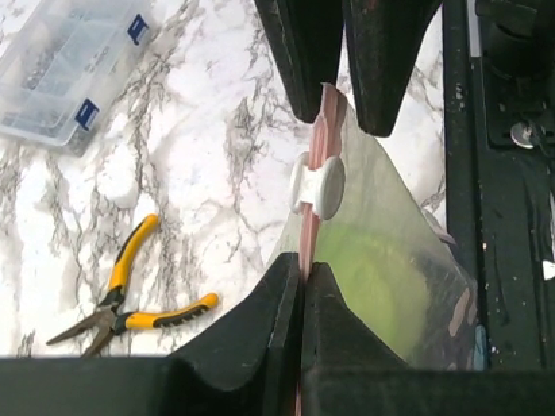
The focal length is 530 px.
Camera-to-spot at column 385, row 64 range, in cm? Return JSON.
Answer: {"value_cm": 11.1}
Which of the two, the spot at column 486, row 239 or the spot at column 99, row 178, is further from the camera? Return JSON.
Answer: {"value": "spot at column 99, row 178"}
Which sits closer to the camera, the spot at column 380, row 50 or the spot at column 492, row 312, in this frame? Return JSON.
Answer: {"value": "spot at column 380, row 50"}
